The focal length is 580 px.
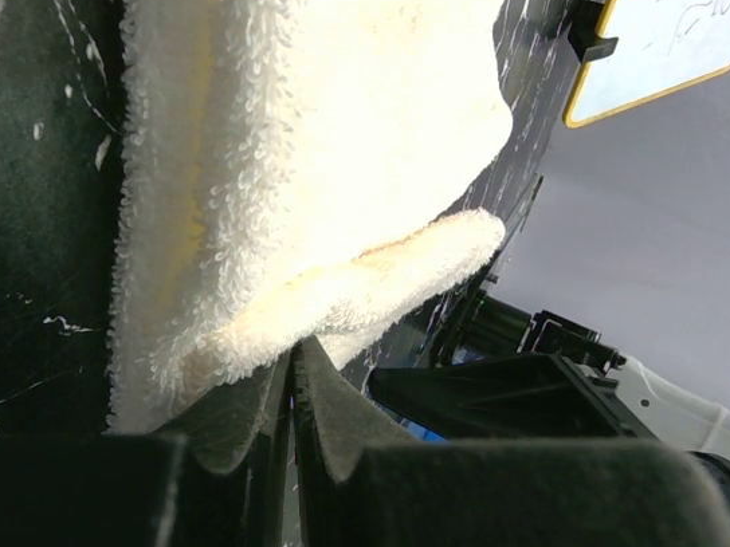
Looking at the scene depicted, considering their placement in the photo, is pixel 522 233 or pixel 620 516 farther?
pixel 522 233

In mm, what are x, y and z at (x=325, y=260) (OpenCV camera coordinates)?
(-10, -3, 136)

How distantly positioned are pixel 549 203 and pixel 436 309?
43.2cm

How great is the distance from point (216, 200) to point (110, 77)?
2.2 centimetres

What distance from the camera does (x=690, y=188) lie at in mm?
741

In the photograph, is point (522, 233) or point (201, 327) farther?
point (522, 233)

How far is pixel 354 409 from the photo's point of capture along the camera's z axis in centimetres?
9.1

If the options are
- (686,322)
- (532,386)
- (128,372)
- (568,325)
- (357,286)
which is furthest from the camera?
(686,322)

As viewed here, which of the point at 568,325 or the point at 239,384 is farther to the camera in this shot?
the point at 568,325

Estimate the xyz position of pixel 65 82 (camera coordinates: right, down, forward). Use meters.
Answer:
(-0.038, -0.024, 0.069)

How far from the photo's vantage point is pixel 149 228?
87 mm

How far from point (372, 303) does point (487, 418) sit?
109mm

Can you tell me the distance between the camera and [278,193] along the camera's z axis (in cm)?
9.5

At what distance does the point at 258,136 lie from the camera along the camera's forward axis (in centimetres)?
8.2

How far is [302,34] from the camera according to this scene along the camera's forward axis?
0.297ft

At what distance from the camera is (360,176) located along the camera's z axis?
0.13m

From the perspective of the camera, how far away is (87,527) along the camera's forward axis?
0.03m

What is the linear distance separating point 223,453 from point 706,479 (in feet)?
0.17

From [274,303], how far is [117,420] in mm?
37

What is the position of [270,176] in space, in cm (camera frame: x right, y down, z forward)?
(-1.4, -1.5, 8.7)

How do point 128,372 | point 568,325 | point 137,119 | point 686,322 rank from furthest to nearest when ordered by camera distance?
point 686,322 > point 568,325 > point 128,372 > point 137,119

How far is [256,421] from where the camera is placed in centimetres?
8.4

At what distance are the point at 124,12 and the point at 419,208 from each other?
0.11 metres
